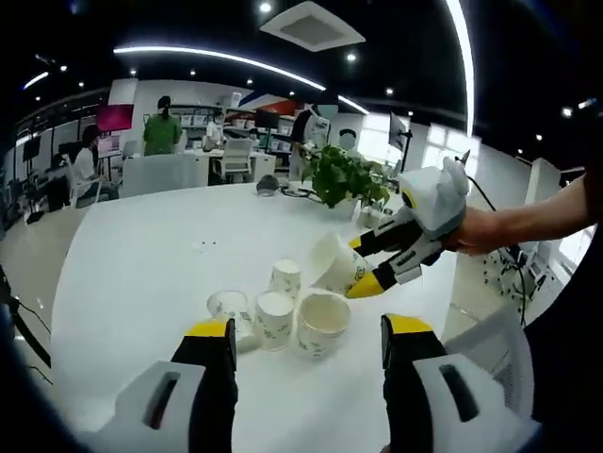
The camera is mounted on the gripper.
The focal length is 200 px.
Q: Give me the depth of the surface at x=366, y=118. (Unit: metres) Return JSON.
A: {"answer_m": 5.5}
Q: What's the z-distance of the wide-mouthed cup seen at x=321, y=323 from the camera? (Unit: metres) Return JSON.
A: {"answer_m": 0.3}
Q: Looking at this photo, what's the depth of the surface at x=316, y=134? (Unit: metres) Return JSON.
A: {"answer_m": 1.7}
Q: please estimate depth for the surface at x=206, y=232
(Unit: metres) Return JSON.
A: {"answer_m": 0.6}
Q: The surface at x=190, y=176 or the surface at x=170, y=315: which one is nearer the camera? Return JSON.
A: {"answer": "surface at x=170, y=315"}
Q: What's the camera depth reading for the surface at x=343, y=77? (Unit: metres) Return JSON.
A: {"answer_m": 3.7}
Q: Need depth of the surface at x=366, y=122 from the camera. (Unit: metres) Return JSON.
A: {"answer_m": 5.5}
